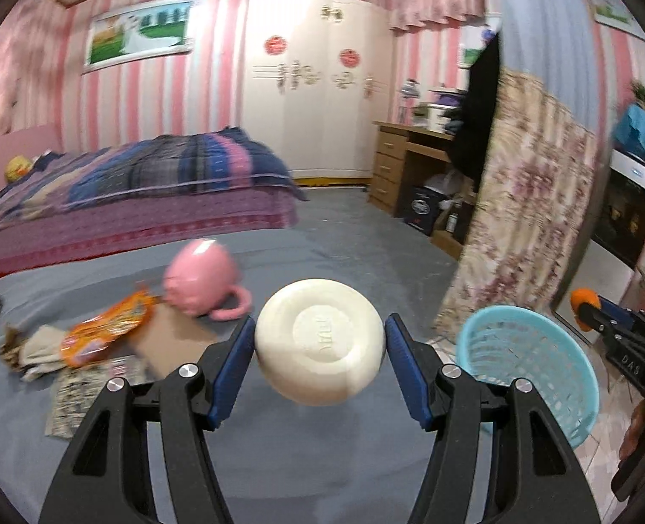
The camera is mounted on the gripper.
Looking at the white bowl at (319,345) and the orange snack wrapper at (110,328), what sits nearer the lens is the white bowl.
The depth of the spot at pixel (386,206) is 2.12 m.
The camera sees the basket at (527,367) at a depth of 0.32 m.
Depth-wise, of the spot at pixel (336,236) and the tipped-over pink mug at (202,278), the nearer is the tipped-over pink mug at (202,278).
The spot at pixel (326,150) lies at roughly 2.47 m from the camera.
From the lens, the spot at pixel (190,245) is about 0.28 m away.
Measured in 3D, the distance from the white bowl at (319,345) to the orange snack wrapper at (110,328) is 0.26 m.
